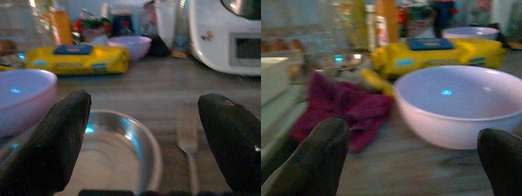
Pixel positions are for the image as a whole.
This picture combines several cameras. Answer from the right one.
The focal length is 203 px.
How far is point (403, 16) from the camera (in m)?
0.498
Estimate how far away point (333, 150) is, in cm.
7.9
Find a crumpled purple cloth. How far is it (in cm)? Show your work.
Position in the image: (341, 112)
Endpoints: (307, 107), (378, 129)
Size in pixels = sqrt((378 - 307)^2 + (129 - 107)^2) = 74 px
True size: about 9.3 cm
Depth = focal length * true size / size in pixels = 203 * 9.3 / 74 = 25.5 cm
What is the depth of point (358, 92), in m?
0.276
